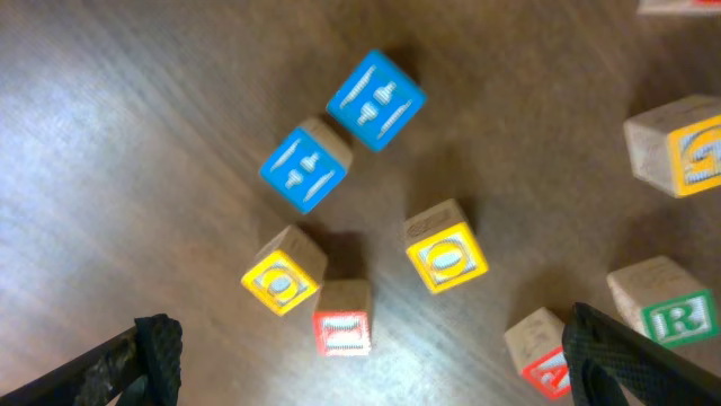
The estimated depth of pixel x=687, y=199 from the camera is 186 mm.
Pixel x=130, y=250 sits 231 mm from the camera.
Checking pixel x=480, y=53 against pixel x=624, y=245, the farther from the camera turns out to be pixel x=624, y=245.
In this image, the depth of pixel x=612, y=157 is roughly 181 mm.
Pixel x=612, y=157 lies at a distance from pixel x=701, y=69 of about 49 mm.
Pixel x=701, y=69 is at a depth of 163 mm.
